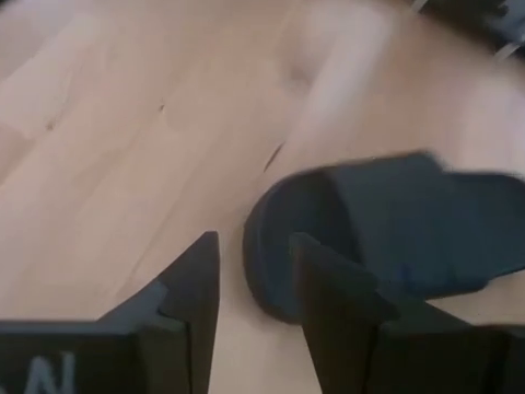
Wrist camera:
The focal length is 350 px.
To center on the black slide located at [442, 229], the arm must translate right.
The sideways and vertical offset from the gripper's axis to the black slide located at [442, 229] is 5.0 in right and 1.5 in down.
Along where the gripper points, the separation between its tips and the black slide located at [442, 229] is 3.7 in.
